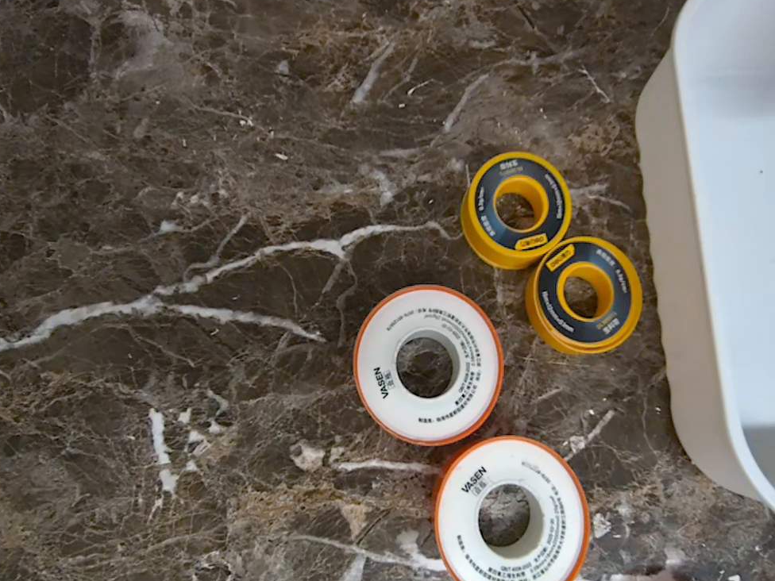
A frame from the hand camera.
<question>Before the grasp: does the yellow dark-centred spool located at (515, 171) fit within a 3 cm grip aperture?</question>
<answer>No</answer>
<question>How far off is the yellow dark-centred spool located at (515, 171) from whoever took this picture? Measure in cm.</question>
<answer>28.1</answer>
<question>I'm curious how wide the white spool located at (436, 314) is. Measure in cm.</question>
<answer>7.1</answer>
<question>What's the camera's distance to the white spool located at (436, 314)? Measure in cm.</question>
<answer>26.0</answer>
